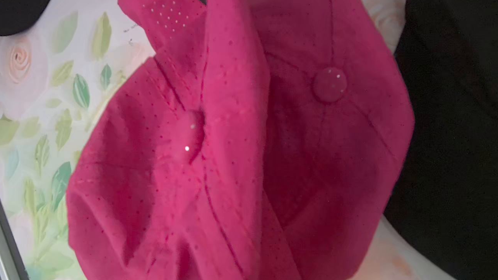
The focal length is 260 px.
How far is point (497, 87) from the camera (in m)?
0.127
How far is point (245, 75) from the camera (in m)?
0.084
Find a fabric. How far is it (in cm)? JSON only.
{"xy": [250, 108], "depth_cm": 8.2}
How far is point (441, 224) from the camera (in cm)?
13.6
